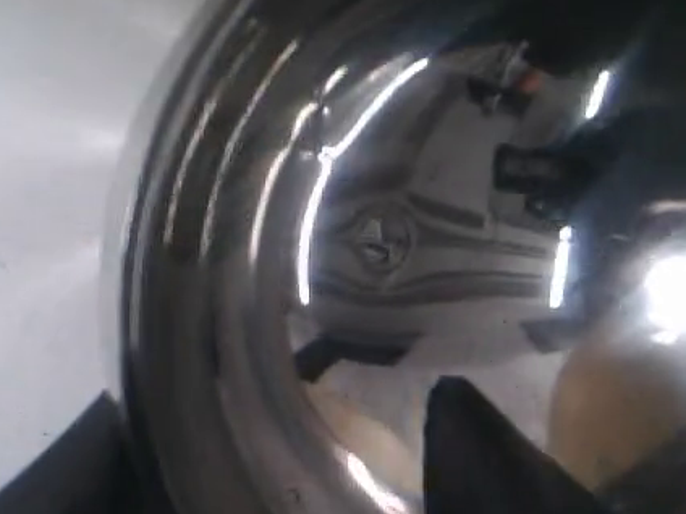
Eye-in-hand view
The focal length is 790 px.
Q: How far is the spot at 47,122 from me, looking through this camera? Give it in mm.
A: about 143 millimetres
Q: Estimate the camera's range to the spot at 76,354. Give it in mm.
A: about 150 millimetres
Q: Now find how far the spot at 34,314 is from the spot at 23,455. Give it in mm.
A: about 27 millimetres
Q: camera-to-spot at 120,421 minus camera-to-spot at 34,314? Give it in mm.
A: about -47 millimetres
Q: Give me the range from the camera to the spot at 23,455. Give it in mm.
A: about 148 millimetres
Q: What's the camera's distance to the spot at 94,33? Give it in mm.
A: about 145 millimetres
